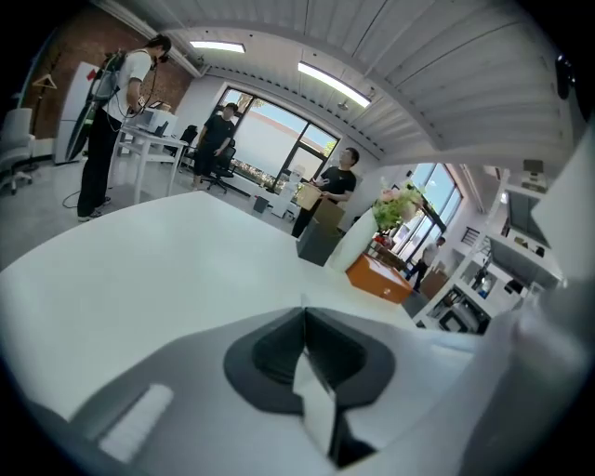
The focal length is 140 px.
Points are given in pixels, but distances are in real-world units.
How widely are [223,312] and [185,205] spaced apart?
29.0 cm

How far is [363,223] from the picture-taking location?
0.370 m

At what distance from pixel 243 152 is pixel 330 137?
7.874 feet

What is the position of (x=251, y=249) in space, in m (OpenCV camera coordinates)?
(-0.107, 0.025, 0.287)

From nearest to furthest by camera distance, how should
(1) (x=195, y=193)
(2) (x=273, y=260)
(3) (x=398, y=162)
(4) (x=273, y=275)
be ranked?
(4) (x=273, y=275), (2) (x=273, y=260), (1) (x=195, y=193), (3) (x=398, y=162)

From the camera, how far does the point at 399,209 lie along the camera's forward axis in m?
0.290

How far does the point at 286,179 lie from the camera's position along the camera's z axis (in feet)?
11.966

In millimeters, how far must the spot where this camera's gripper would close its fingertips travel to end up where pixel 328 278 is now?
253

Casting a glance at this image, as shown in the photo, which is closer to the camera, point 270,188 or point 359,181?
point 359,181

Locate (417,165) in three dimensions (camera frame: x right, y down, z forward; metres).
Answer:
(3.874, -2.408, 3.595)

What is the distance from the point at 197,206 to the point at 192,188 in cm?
280.4

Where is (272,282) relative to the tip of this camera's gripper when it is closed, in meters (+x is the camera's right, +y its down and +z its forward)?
(-0.059, 0.025, 0.128)

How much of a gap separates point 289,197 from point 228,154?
70.05 inches

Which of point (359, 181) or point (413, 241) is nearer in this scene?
point (359, 181)

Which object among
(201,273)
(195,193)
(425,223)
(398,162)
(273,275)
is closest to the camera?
(201,273)

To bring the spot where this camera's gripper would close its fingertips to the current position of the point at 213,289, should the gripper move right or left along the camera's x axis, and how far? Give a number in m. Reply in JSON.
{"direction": "left", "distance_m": 0.125}

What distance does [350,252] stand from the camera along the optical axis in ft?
1.266

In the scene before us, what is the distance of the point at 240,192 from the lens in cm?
343.6

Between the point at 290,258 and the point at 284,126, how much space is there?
13.544ft

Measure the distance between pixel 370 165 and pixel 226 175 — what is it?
3.619 metres

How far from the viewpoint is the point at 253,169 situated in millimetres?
3466

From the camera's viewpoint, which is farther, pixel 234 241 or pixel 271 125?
pixel 271 125

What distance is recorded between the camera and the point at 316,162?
3.561 metres

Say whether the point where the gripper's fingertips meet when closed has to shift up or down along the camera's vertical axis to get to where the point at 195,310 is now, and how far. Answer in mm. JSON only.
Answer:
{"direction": "down", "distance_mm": 28}

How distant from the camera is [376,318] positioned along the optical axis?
0.294 meters

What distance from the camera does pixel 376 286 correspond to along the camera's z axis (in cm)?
38.6

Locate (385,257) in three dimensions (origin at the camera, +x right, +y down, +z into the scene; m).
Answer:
(1.933, 0.468, 2.962)
